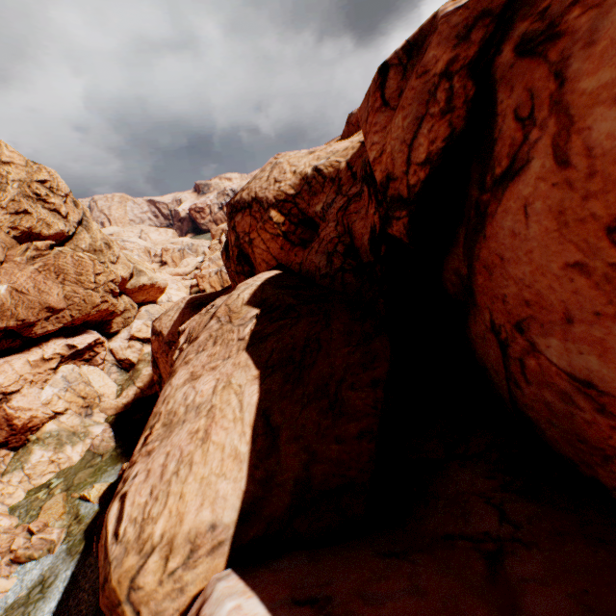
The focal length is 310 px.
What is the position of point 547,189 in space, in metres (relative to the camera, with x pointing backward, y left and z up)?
(-5.63, -4.37, 2.17)

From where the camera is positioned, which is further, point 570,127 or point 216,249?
point 216,249

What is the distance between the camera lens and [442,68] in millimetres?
7086

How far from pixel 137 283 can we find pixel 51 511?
2975 cm

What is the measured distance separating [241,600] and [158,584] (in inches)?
107

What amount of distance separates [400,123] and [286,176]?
31.4 ft

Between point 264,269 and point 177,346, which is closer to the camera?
point 177,346

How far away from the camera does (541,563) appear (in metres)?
4.75

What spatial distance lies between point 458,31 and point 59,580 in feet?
107

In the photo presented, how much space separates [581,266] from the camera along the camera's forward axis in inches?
202

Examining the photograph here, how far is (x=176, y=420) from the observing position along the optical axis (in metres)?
9.71

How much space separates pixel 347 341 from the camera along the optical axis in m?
9.47

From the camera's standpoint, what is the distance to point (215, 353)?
11.8 metres

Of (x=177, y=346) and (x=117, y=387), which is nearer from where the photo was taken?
(x=177, y=346)

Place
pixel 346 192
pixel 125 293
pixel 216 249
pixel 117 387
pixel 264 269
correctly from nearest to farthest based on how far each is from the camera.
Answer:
pixel 346 192 < pixel 264 269 < pixel 117 387 < pixel 125 293 < pixel 216 249

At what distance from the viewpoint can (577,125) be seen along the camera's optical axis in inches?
192

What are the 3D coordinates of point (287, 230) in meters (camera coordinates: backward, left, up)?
(-17.09, 1.15, 4.30)

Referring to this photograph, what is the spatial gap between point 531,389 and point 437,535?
12.1ft

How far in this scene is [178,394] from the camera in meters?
10.9

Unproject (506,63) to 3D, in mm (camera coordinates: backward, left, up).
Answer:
(-5918, -3819, 4707)

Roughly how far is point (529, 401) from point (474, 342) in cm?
293

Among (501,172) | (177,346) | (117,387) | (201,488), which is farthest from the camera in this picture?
(117,387)

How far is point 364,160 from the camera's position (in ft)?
41.7
